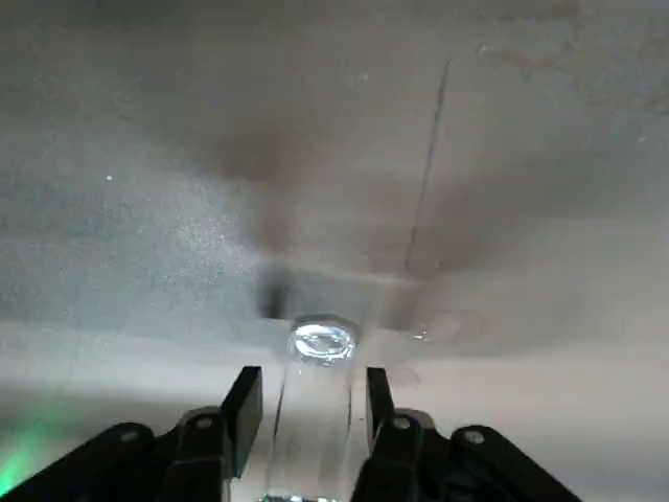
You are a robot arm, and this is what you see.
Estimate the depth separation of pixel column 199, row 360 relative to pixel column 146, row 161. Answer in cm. 8.4cm
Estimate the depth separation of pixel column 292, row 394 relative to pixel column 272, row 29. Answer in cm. 8.2cm
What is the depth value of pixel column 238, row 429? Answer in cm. 11.7cm
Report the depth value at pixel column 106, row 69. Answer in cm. 8.6cm
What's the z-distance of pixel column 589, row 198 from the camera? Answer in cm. 10.1cm
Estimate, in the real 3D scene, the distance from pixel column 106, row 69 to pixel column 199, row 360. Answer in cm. 13.5cm
